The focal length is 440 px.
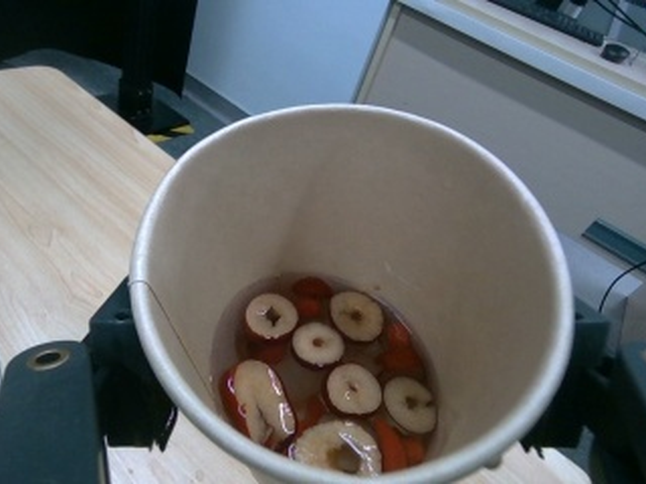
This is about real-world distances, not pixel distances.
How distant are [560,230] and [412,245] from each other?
1372mm

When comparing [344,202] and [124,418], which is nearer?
[124,418]

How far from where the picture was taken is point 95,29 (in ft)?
5.054

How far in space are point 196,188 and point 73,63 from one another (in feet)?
6.480

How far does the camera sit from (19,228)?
0.371 metres

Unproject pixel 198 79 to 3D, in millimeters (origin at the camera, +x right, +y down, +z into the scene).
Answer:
(-537, -703, 1855)

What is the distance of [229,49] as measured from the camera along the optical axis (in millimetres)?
1694

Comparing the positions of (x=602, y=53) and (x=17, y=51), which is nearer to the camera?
(x=602, y=53)

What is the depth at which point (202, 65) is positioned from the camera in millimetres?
1806

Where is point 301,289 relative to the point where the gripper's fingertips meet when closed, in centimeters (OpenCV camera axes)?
(-0.7, 0.8, 2.0)

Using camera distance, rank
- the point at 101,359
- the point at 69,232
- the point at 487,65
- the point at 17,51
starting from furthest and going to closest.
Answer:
the point at 17,51 → the point at 487,65 → the point at 69,232 → the point at 101,359

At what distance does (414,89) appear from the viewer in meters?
1.386

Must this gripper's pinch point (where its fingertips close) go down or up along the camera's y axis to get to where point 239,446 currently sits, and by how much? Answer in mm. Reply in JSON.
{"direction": "down", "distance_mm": 19}

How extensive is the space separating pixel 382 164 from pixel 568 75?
4.023 ft

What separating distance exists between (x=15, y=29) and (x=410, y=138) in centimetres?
180.9

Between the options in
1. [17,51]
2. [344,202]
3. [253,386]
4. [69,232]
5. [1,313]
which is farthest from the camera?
[17,51]

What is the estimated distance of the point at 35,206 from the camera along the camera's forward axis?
0.396 m

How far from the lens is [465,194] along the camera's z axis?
94 millimetres

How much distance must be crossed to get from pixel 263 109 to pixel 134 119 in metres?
0.497

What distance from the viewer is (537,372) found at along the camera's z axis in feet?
0.217

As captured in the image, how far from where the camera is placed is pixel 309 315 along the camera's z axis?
12.4cm

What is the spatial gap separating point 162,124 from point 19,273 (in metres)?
1.453

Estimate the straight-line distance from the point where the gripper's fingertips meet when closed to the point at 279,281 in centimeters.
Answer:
2.5

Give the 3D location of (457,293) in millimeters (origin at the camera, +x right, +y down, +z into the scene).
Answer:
(30, 12, 102)

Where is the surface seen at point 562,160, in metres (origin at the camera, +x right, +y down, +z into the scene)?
(0.643, -0.221, 1.231)

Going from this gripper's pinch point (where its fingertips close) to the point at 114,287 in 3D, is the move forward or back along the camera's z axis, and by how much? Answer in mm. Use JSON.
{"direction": "forward", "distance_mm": 248}

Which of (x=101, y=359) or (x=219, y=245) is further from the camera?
(x=219, y=245)
